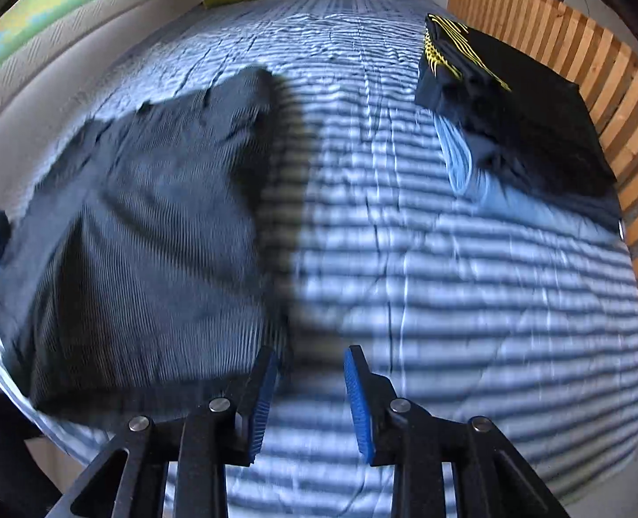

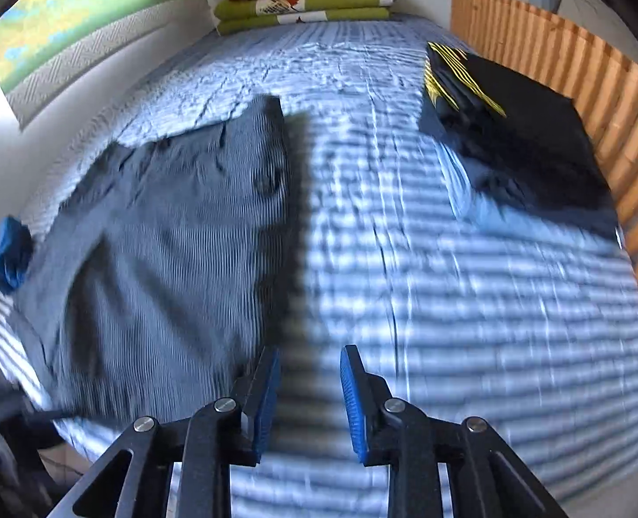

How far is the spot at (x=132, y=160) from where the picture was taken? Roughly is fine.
35 cm

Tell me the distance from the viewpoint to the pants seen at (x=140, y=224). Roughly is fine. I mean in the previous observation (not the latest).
19 cm

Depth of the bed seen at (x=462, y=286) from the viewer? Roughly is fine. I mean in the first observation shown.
17 cm

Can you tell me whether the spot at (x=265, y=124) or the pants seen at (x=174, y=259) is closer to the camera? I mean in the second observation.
the pants seen at (x=174, y=259)

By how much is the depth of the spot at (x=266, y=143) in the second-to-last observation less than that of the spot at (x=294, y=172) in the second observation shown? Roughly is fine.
6 cm

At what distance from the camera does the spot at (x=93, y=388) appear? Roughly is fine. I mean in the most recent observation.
16 cm

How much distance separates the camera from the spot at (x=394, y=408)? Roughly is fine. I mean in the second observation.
7 cm

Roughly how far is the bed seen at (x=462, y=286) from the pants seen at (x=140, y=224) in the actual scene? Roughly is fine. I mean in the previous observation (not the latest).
25 cm

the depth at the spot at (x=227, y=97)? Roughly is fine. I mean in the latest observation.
44 cm

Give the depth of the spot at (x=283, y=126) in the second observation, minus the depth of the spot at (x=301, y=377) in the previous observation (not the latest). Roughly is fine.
15 cm

